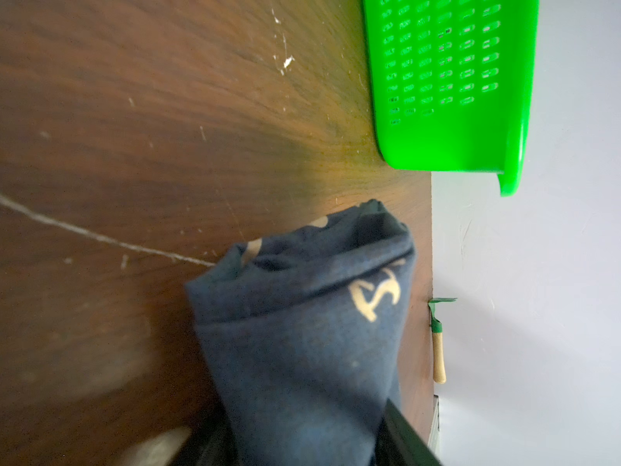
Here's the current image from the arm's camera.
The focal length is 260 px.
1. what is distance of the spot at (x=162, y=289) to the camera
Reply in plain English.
The depth is 71 millimeters.
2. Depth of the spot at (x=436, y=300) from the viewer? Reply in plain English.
It's 499 millimeters away.
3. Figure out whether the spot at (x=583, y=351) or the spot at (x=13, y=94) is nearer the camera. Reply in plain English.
Looks like the spot at (x=13, y=94).
